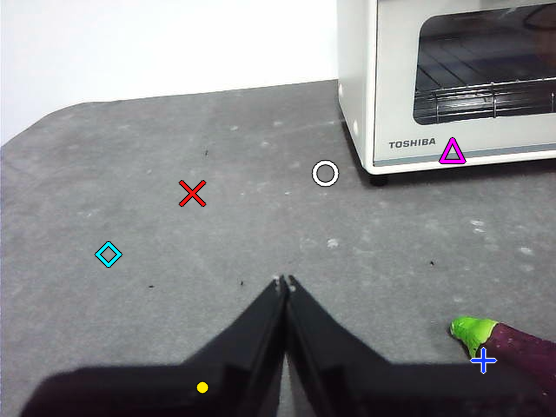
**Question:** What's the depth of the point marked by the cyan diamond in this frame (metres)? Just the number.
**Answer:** 0.355

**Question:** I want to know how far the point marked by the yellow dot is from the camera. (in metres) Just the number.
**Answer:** 0.053

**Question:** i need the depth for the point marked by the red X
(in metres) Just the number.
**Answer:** 0.432

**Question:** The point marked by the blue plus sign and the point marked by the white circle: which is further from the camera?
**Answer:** point marked by the white circle

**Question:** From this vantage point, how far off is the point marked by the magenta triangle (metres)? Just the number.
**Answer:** 0.361

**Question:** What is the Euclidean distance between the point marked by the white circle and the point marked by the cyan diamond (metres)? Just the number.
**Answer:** 0.234

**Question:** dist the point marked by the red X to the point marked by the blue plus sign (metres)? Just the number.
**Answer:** 0.317

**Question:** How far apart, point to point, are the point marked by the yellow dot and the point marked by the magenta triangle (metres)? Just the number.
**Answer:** 0.357

